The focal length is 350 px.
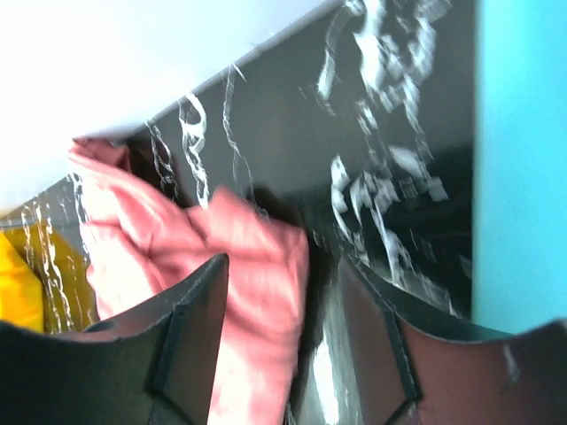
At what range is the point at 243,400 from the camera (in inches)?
7.92

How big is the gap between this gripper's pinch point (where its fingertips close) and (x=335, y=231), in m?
0.033

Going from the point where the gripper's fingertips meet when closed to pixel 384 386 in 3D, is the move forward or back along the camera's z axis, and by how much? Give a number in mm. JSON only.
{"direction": "back", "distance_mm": 65}

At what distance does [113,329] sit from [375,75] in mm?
131

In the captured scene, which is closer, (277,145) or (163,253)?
(277,145)

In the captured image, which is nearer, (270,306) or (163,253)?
(270,306)

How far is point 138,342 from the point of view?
0.202ft

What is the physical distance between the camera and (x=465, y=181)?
127mm

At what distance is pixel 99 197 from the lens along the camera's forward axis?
0.269 m

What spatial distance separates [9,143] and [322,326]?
26.2 cm

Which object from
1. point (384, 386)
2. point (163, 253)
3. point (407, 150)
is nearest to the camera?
point (384, 386)

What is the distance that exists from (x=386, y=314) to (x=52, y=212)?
47.4cm

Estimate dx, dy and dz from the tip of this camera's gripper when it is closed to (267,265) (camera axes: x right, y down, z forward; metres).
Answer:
(-0.008, 0.007, 0.035)

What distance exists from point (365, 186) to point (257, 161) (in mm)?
67

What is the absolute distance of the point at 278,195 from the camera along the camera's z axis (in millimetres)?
187

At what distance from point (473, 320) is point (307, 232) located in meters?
0.083

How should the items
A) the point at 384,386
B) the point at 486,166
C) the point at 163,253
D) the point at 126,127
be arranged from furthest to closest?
the point at 126,127 → the point at 163,253 → the point at 486,166 → the point at 384,386

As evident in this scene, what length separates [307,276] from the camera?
0.584 feet

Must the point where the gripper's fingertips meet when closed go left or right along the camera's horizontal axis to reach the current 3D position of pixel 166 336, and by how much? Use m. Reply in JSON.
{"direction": "left", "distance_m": 0.024}

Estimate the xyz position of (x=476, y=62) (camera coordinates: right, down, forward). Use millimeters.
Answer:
(66, -54, 119)

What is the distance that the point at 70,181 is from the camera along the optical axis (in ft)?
1.252

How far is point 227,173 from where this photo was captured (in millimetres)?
211

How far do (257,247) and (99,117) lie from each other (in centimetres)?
14.9

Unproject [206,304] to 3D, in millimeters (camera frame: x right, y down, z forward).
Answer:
(-26, 28, 110)

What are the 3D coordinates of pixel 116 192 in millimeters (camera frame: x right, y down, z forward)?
(-126, -18, 255)

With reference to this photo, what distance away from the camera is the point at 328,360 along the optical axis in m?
0.180

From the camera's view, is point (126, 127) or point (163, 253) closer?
point (163, 253)
